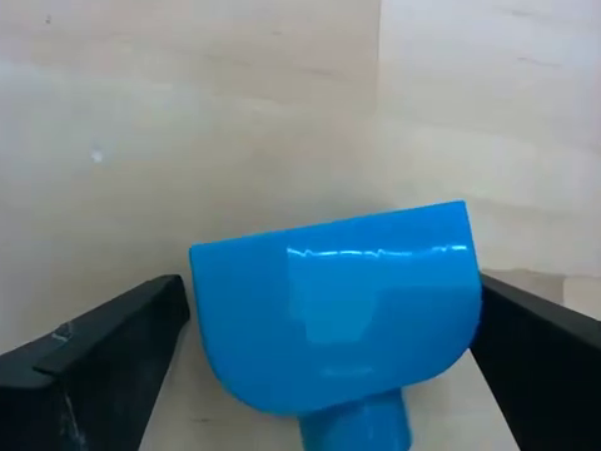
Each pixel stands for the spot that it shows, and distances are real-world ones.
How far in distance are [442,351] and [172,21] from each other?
112 millimetres

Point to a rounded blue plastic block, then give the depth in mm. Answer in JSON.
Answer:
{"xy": [336, 301], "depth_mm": 84}

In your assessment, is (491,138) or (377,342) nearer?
(377,342)

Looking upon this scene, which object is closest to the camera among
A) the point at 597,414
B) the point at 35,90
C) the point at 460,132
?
the point at 597,414

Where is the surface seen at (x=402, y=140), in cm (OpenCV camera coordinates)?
(3.1, -2.6, 12.6)

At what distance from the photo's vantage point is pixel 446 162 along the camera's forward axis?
129 millimetres

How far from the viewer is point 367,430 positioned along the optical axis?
8.7cm

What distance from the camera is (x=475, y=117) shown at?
5.22 inches

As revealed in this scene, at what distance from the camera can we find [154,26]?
0.11 meters

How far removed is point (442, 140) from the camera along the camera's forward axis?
0.424ft

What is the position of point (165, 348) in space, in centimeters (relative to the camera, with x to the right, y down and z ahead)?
(-3.1, 2.8, 9.3)

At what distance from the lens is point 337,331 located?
84 millimetres

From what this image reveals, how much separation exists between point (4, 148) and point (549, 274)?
6.47 inches

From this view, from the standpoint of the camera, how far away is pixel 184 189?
0.11 metres

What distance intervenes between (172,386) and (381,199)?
0.08m

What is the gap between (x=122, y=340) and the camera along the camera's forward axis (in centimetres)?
7.2

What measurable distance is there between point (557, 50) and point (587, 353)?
11.9cm
